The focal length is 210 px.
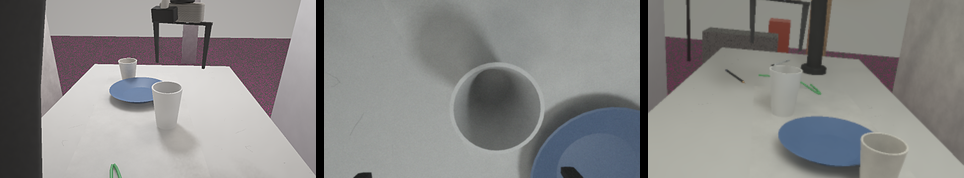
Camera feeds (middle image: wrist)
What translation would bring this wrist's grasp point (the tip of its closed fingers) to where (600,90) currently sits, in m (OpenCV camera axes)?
(0.155, -0.043, 0.144)

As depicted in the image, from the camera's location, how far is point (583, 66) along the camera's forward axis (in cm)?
24.9

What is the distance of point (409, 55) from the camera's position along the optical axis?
247mm

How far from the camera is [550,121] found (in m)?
0.262

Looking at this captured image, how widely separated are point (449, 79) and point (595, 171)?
8.83 inches

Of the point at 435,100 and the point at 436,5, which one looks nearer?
the point at 436,5

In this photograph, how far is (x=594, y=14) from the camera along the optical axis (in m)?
0.237

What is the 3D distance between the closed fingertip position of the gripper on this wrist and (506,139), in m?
0.069

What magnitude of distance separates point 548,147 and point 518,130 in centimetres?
9.4

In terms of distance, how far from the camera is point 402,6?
9.27 inches

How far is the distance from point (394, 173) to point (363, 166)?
4.2cm

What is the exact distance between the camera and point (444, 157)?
27.2 cm

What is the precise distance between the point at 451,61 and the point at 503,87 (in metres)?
0.071

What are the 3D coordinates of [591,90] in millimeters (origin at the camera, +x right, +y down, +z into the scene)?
(135, 2, 254)

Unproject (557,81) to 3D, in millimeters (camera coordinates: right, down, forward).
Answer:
(92, -10, 252)

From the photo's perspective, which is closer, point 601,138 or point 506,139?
point 506,139

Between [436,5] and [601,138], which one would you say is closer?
[436,5]

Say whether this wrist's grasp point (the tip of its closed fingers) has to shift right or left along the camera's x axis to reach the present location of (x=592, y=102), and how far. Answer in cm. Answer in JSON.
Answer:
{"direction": "right", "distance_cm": 14.7}

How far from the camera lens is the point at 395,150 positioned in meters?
0.269

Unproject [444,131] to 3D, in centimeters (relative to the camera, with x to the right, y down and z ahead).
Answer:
(-4.8, 5.4, 26.5)

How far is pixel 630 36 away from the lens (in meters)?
0.242

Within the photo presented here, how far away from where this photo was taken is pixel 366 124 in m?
0.263

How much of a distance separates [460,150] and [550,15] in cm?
19.9

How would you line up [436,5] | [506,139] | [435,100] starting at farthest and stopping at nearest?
[435,100] → [436,5] → [506,139]

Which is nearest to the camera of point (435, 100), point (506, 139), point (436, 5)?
point (506, 139)

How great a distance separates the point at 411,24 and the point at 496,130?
156 millimetres
